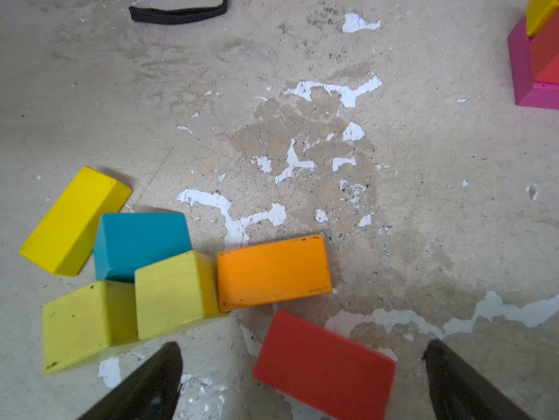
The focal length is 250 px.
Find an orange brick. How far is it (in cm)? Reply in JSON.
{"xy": [274, 271], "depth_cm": 12.4}
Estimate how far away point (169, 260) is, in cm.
11.4
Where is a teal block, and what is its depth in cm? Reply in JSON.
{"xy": [140, 243], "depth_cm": 13.0}
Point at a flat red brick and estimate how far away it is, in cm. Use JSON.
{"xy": [325, 371], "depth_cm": 10.9}
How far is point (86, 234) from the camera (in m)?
0.142
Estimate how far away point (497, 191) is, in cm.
14.6
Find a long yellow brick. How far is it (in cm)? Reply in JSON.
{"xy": [75, 220], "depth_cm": 14.1}
